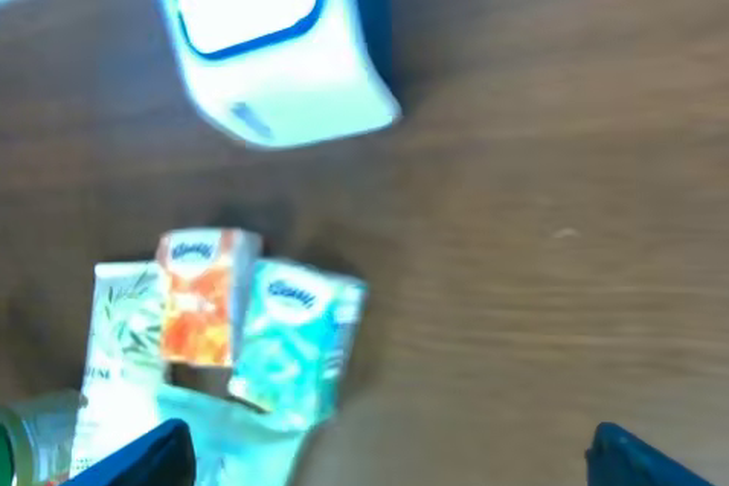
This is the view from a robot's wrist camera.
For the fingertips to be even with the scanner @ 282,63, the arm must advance 15.3 cm.
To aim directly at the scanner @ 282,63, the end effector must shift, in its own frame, up.
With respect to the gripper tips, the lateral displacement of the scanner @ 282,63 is 4.5 cm left.
